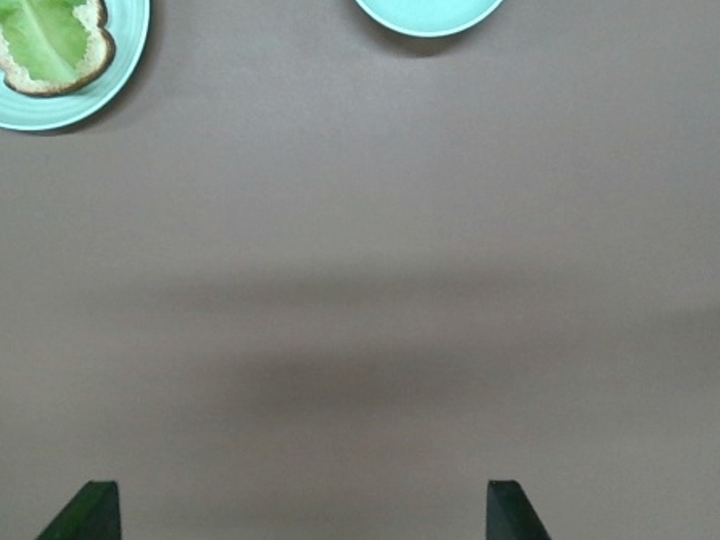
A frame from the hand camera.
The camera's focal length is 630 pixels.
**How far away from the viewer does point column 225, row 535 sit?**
It's roughly 58.5 centimetres from the lens.

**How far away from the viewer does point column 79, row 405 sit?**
It's roughly 55.5 centimetres from the lens.

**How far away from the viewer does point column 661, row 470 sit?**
It's roughly 58.4 centimetres from the lens.

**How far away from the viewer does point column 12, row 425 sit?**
It's roughly 55.7 centimetres from the lens.

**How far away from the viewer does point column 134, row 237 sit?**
It's roughly 52.7 centimetres from the lens.

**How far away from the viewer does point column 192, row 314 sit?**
It's roughly 54.1 centimetres from the lens.

